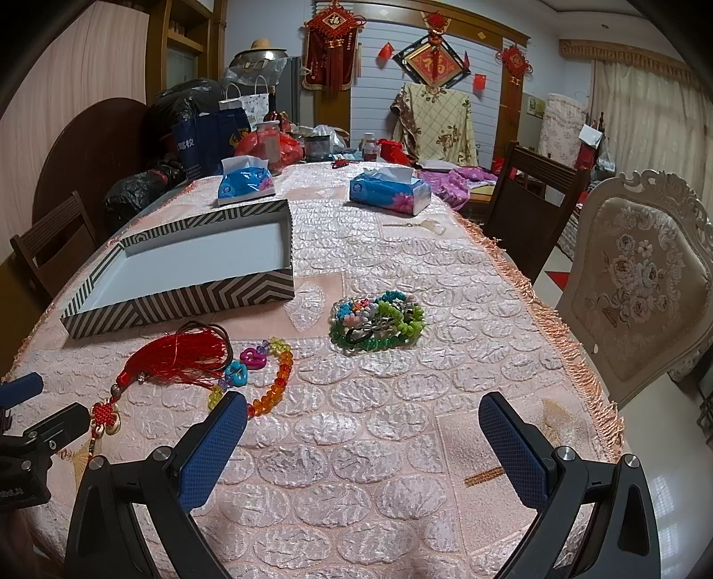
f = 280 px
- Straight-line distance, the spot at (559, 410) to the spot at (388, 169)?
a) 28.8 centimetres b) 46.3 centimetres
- b
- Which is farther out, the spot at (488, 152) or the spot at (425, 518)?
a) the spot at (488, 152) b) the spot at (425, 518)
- a
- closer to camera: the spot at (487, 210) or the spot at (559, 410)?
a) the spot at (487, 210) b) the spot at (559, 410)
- b
